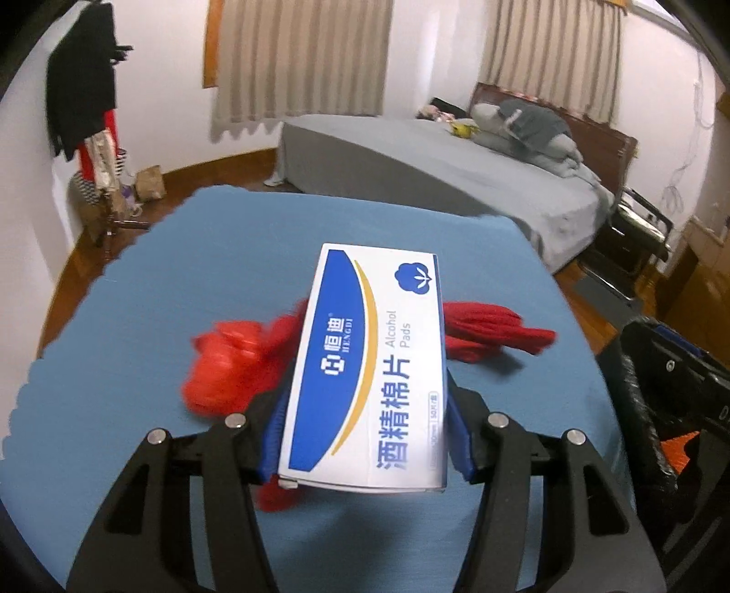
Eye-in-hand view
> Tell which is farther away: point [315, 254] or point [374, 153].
point [374, 153]
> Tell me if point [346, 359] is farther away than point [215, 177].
no
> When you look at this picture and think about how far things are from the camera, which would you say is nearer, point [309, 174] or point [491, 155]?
point [491, 155]
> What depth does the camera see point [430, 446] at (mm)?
81
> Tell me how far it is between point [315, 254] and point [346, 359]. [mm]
221
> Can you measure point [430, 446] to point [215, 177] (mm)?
2455
